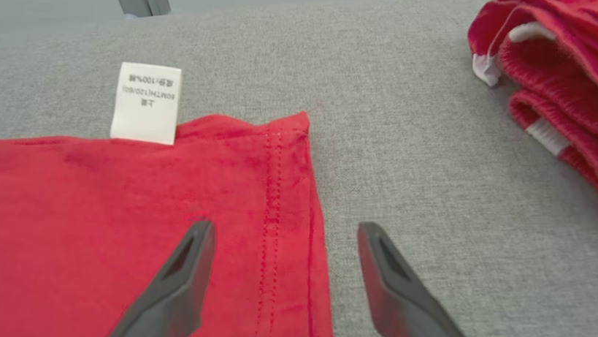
please estimate depth for the stitched hem at 288,270
A: 1in
B: 2in
C: 5in
C

What's the range from the camera to the spot at pixel 274,166?
A: 3in
B: 6in
B

Roughly how far is the stitched hem at 288,270 from the spot at pixel 4,219 in the actual scene?
A: 5in
B: 8in
A

Distance between the spot at pixel 326,281 and the spot at pixel 274,166 please
Round it.
2in

Guess how far the spot at pixel 140,199 is from the lens.
A: 6in
B: 3in
A

Which one is deeper in the image, the spot at pixel 4,219 or the spot at pixel 474,126?
A: the spot at pixel 4,219
B: the spot at pixel 474,126
B

Camera-to-spot at pixel 114,300 range?
A: 5in
B: 3in
C: 2in
A

Estimate the distance from the camera to the spot at pixel 507,281.
A: 5in
B: 8in
C: 2in
D: 3in
A

